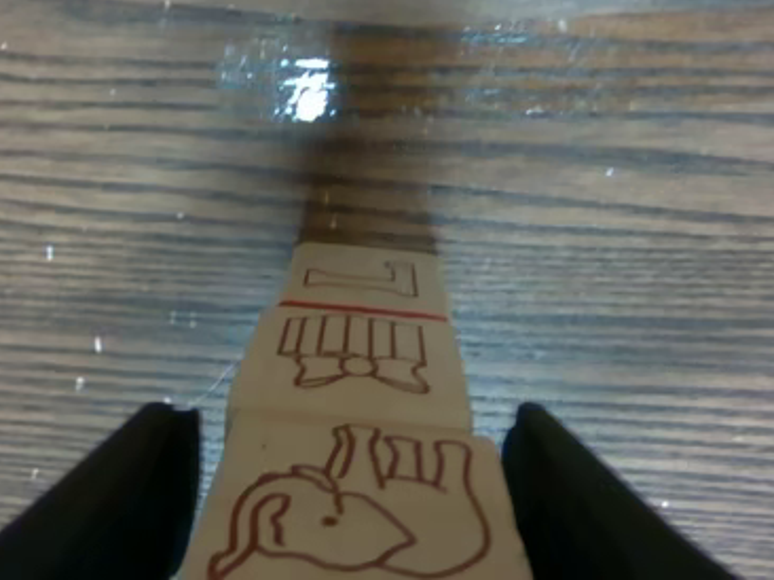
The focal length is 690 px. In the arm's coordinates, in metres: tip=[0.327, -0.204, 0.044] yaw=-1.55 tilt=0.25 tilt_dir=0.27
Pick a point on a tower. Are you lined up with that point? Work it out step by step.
Tower: pixel (358, 390)
Spot straight below the gripper: (338, 309)
Error right in the picture ≈ 0.005 m
Error up in the picture ≈ 0.012 m (as if seen from straight overhead; perspective puts the point's pixel below the landing spot)
Picture right, in the arm's axes = (cos(yaw), sin(yaw)) = (cos(-1.55), sin(-1.55)) = (0.021, -1.000)
Picture up, in the arm's axes = (-sin(yaw), cos(yaw)) = (1.000, 0.021)
Move = error right * picture right + error up * picture up = 0.005 * (0.021, -1.000) + 0.012 * (1.000, 0.021) = (0.012, -0.005) m
New position = tip + move = (0.327, -0.204) + (0.012, -0.005) = (0.339, -0.209) m
Length of the move = sqrt(0.012^2 + (-0.005)^2) = 0.013 m
Lined up (within 0.02 m)? 0.013 < 0.02, so yes
